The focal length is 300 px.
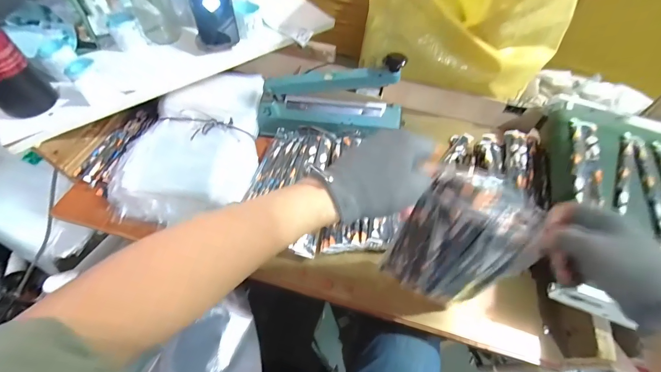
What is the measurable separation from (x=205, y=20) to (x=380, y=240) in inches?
20.33

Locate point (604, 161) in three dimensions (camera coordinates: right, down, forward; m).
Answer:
(0.576, -0.051, 0.629)

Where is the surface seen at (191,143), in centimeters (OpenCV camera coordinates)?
(-26.3, -8.1, 56.5)

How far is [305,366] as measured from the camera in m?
0.89

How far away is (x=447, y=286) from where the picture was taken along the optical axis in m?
0.39

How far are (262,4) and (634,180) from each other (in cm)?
89.6

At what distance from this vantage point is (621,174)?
50.3 cm

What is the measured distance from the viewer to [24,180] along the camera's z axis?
0.80 metres

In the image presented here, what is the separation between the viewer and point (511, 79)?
0.66m

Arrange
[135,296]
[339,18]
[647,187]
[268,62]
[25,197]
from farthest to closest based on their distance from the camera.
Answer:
1. [339,18]
2. [25,197]
3. [268,62]
4. [647,187]
5. [135,296]

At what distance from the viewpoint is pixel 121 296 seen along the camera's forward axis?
0.20 meters

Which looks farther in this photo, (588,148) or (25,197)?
(25,197)

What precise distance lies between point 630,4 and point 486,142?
0.74m

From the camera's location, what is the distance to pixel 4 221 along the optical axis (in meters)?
0.82

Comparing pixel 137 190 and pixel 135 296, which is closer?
pixel 135 296

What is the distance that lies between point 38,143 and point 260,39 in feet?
1.48

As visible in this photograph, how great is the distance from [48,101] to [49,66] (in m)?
0.07

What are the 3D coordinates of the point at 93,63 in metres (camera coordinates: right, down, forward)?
(-0.412, -0.213, 0.520)

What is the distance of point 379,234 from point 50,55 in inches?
26.51

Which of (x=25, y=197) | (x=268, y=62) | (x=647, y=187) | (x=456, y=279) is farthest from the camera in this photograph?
(x=25, y=197)

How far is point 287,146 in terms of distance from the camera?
61.2 cm

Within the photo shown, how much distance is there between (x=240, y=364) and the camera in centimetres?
42.4
